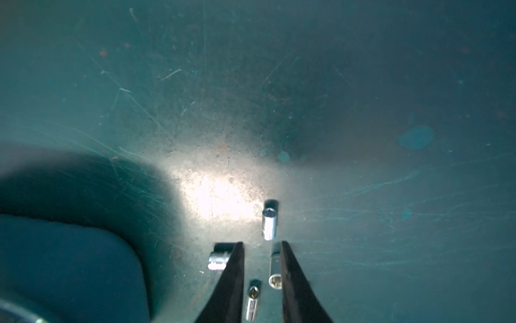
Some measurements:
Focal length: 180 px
- fingers-to-socket at (275, 267) vertical offset, tool frame: 1.9 inches down.
- the socket at (275, 267) lateral displacement from the jaws: 0.4 inches right.
- distance camera to the socket at (275, 267): 5.6 inches.
